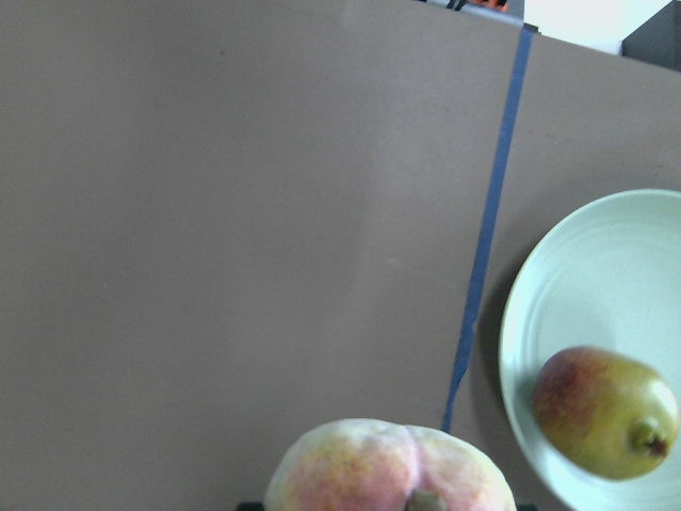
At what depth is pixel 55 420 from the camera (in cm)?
31.5

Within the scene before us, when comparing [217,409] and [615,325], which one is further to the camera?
[615,325]

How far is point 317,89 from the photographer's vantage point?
14.00 inches

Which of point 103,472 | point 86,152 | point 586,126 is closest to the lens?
point 103,472

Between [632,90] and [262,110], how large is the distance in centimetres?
28.5

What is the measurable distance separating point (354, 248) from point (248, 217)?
7.6 cm

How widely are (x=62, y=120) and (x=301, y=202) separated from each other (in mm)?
171

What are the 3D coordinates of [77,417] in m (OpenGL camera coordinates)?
(-0.169, -0.104, -0.316)

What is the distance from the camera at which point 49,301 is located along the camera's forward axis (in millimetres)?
322

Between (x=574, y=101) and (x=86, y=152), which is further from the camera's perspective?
(x=574, y=101)

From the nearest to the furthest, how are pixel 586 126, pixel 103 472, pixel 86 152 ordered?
pixel 103 472 → pixel 86 152 → pixel 586 126

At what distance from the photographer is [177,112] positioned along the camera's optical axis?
13.53 inches

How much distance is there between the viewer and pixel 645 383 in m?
0.269

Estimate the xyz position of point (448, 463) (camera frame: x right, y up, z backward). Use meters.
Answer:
(0.031, -0.059, -0.141)

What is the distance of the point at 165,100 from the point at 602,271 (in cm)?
33.3

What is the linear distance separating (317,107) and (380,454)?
0.890ft

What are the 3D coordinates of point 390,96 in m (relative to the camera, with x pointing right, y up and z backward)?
(0.037, 0.116, -0.360)

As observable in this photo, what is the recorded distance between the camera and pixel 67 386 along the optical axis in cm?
31.8

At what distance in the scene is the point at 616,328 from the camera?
0.352 meters

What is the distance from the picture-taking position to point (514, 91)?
1.215 ft

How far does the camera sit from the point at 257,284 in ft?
1.103

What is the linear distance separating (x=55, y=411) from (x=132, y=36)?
0.847 ft

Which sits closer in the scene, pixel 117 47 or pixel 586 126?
pixel 117 47
